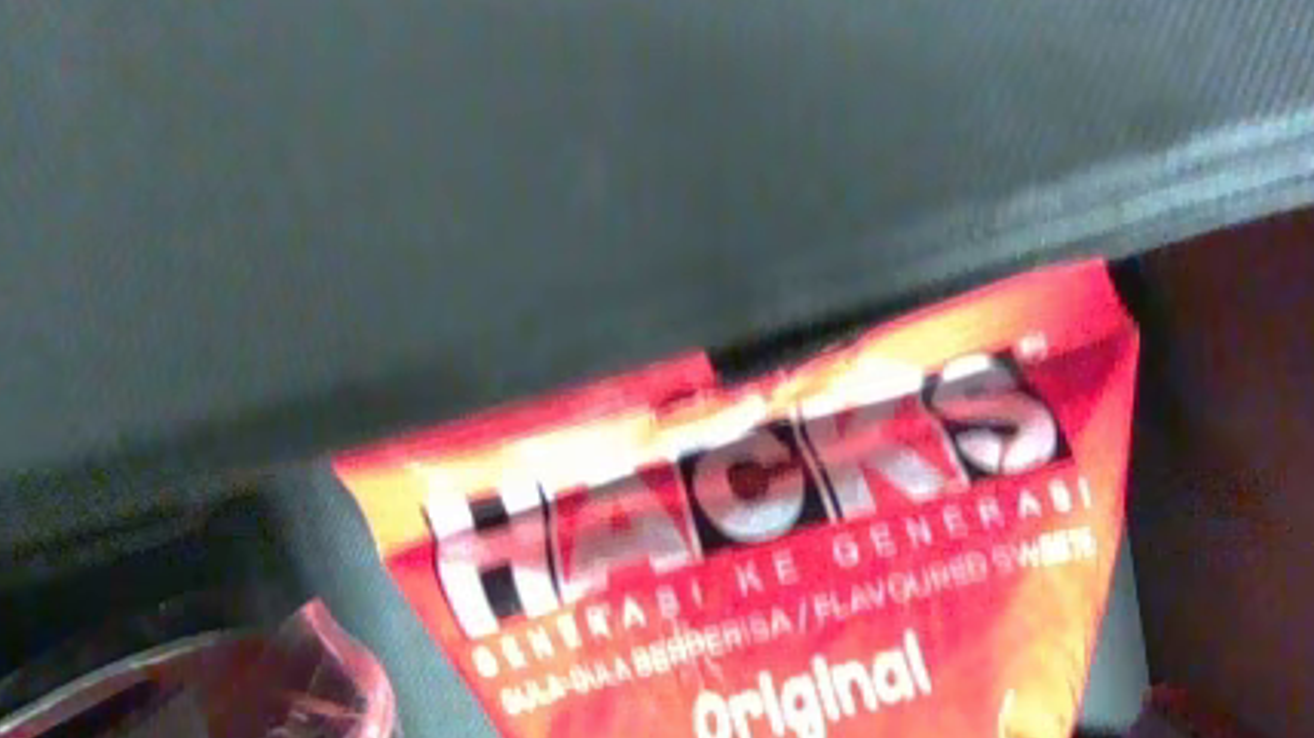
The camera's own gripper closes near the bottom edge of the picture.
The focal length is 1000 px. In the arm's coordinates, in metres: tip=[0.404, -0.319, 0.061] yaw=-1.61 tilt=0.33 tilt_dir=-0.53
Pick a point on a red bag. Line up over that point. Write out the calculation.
Red bag: at (755, 580)
Spot straight below the gripper: (604, 588)
Offset right in the image ≈ 0.019 m
Offset up in the image ≈ 0.002 m
Image right, in the arm's axes = (cos(yaw), sin(yaw)) = (cos(-1.61), sin(-1.61)) = (-0.039, -0.999)
Image up, in the arm's axes = (-sin(yaw), cos(yaw)) = (0.999, -0.039)
Move = offset right · image right + offset up · image up = 0.019 · (-0.039, -0.999) + 0.002 · (0.999, -0.039) = (0.001, -0.019) m
Target = tip + move = (0.404, -0.319) + (0.001, -0.019) = (0.405, -0.338) m
Distance to move = √(0.001² + (-0.019)²) = 0.019 m
Lined up already (within 0.02 m)? 0.019 < 0.02, so yes
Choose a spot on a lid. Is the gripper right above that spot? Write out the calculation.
Lid: at (215, 154)
Spot straight below the gripper: (604, 588)
Offset right in the image ≈ -0.035 m
Offset up in the image ≈ 0.054 m
Image right, in the arm's axes = (cos(yaw), sin(yaw)) = (cos(-1.61), sin(-1.61)) = (-0.039, -0.999)
Image up, in the arm's axes = (-sin(yaw), cos(yaw)) = (0.999, -0.039)
Move = offset right · image right + offset up · image up = -0.035 · (-0.039, -0.999) + 0.054 · (0.999, -0.039) = (0.055, 0.033) m
Target = tip + move = (0.404, -0.319) + (0.055, 0.033) = (0.459, -0.286) m
Distance to move = √(0.055² + 0.033²) = 0.064 m
Lined up (within 0.02 m)? 0.064 ≥ 0.02, so no
